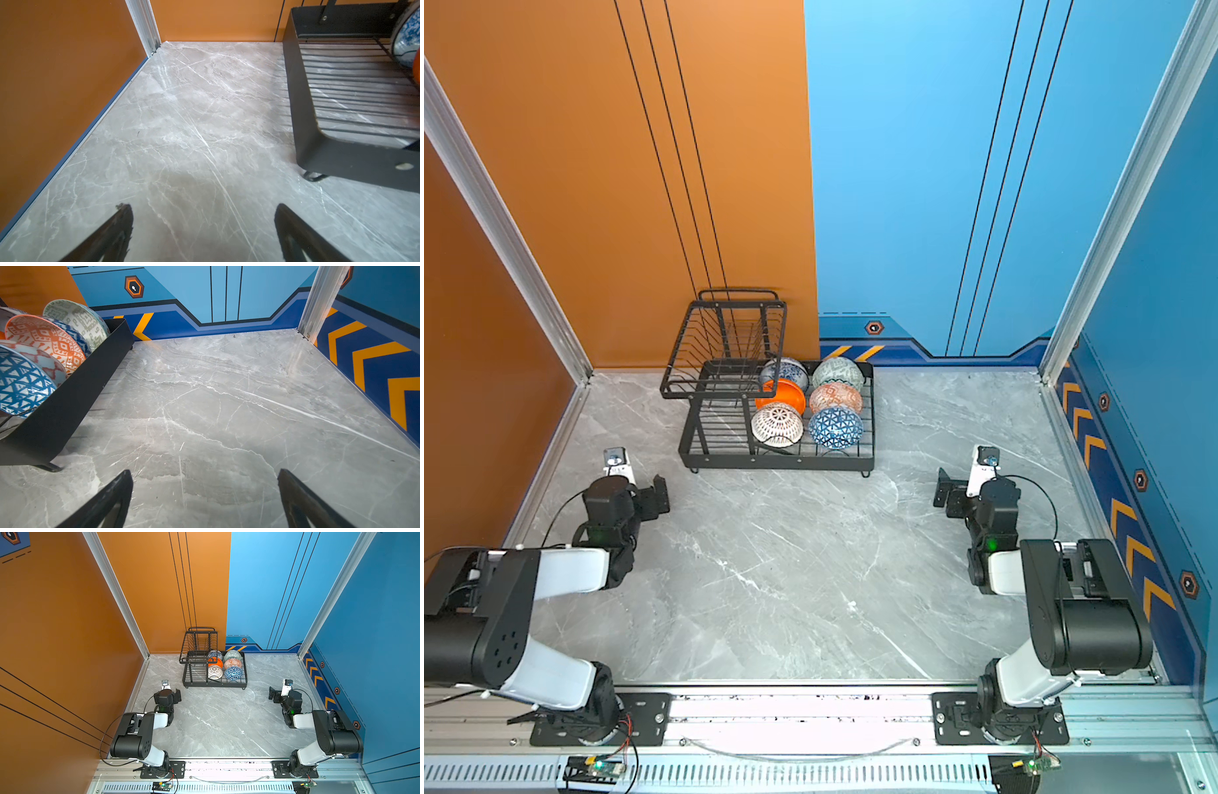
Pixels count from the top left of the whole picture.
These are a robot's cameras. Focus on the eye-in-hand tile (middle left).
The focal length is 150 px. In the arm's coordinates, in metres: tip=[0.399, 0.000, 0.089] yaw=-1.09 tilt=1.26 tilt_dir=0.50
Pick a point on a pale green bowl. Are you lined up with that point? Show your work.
Pale green bowl: pixel (79, 318)
Where the gripper would land if lowered vertically: (208, 505)
Gap right in the image ≈ -0.262 m
Gap up in the image ≈ 0.297 m
Image right, in the arm's axes = (cos(yaw), sin(yaw)) = (cos(-1.09), sin(-1.09)) = (0.462, -0.887)
Image up, in the arm's axes = (-sin(yaw), cos(yaw)) = (0.887, 0.462)
Move = gap right × image right + gap up × image up = -0.262 × (0.462, -0.887) + 0.297 × (0.887, 0.462) = (0.142, 0.370) m
New position = tip + move = (0.399, 0.000) + (0.142, 0.370) = (0.541, 0.370) m
Length of the move = √(0.142² + 0.370²) = 0.396 m
Lined up (within 0.02 m)? 0.396 ≥ 0.02, so no
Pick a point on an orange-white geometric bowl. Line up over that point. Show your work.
Orange-white geometric bowl: pixel (45, 336)
Where the gripper would land if lowered vertically: (208, 505)
Gap right in the image ≈ -0.275 m
Gap up in the image ≈ 0.218 m
Image right, in the arm's axes = (cos(yaw), sin(yaw)) = (cos(-1.09), sin(-1.09)) = (0.462, -0.887)
Image up, in the arm's axes = (-sin(yaw), cos(yaw)) = (0.887, 0.462)
Move = gap right × image right + gap up × image up = -0.275 × (0.462, -0.887) + 0.218 × (0.887, 0.462) = (0.066, 0.345) m
New position = tip + move = (0.399, 0.000) + (0.066, 0.345) = (0.465, 0.345) m
Length of the move = √(0.066² + 0.345²) = 0.351 m
Lined up to begin with (within 0.02 m)? 0.351 ≥ 0.02, so no
